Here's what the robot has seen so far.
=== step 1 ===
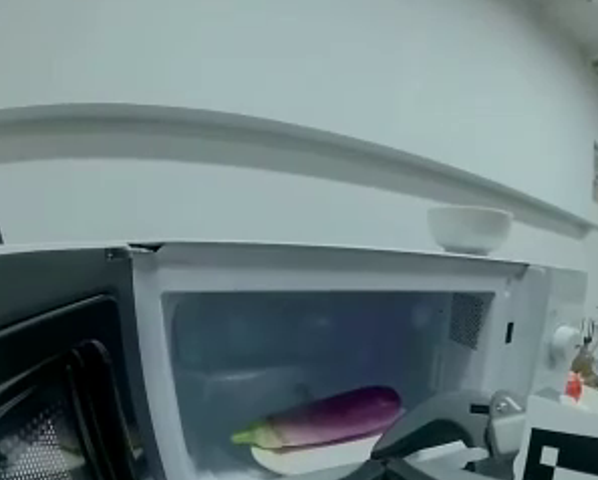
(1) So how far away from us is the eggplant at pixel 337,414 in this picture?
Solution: approximately 26.3 cm
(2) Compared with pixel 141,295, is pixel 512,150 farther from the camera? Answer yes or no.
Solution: yes
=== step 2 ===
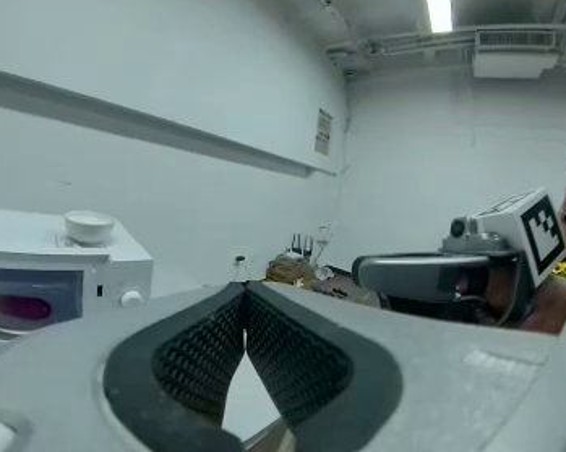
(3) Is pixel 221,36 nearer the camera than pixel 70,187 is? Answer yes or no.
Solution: no
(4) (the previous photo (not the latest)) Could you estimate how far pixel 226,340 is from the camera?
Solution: approximately 46.5 cm
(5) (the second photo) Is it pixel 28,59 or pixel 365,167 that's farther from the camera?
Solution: pixel 365,167
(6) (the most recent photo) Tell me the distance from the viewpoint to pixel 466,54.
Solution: approximately 236.5 cm
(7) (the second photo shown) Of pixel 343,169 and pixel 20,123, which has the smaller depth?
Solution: pixel 20,123
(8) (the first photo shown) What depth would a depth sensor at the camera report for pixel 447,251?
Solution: approximately 30.8 cm
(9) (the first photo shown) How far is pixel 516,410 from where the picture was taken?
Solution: approximately 12.0 cm
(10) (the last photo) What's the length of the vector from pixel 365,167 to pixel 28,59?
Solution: approximately 372.3 cm
